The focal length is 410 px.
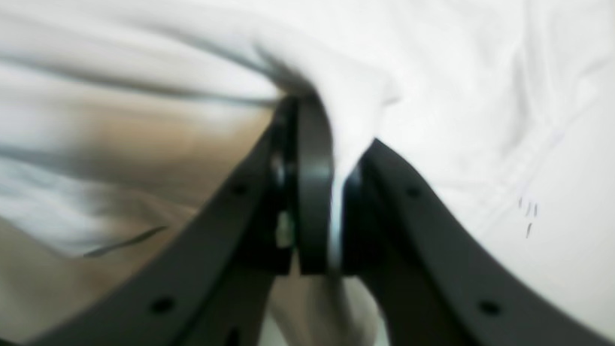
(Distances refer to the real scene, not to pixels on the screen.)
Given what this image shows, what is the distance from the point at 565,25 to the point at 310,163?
0.130 metres

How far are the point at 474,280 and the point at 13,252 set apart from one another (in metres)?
0.227

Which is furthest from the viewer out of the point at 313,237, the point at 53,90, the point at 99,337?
the point at 53,90

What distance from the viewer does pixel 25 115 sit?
0.507 feet

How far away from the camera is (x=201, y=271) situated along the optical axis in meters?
0.064

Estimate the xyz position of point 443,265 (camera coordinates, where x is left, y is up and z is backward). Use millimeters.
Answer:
(-21, -14, -64)

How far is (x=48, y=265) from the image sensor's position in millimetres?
208

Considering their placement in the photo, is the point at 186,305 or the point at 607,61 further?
the point at 607,61

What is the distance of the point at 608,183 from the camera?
0.165 metres

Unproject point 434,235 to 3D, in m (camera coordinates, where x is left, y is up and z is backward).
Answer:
(-0.022, -0.011, -0.071)

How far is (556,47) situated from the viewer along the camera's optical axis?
0.151 m

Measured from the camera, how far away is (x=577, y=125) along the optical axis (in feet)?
0.531

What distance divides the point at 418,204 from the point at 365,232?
20 millimetres

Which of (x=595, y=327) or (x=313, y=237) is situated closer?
(x=313, y=237)

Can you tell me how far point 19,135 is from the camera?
0.155 m

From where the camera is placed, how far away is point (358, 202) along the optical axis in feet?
0.321

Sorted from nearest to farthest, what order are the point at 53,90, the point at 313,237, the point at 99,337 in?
the point at 99,337
the point at 313,237
the point at 53,90

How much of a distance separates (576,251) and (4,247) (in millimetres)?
266

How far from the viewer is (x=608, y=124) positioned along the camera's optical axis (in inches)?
6.37

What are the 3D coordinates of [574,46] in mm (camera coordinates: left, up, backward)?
(-103, 49, -153)

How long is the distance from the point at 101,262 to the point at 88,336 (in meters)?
0.158

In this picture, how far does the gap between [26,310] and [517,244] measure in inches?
9.32

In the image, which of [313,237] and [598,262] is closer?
[313,237]
